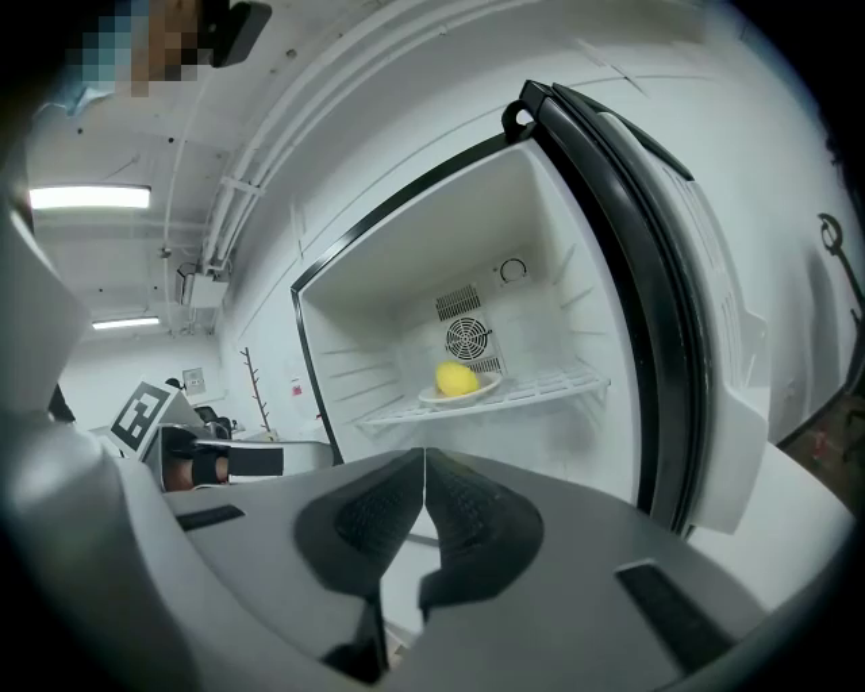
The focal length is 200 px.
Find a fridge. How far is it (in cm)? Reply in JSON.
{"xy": [392, 269], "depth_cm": 31.7}
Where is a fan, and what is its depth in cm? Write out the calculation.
Location: (464, 338)
Opposite edges: (451, 324), (482, 354)
Apparent size = √((482 − 451)² + (354 − 324)²) = 43 px
Real size ≈ 8.3 cm
Depth = focal length × real size ÷ apparent size = 200 × 8.3 ÷ 43 = 38.6 cm
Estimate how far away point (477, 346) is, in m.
0.38
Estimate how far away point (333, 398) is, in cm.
31.1
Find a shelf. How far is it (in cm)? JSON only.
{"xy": [546, 392], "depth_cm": 19.5}
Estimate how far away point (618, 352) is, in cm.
12.8
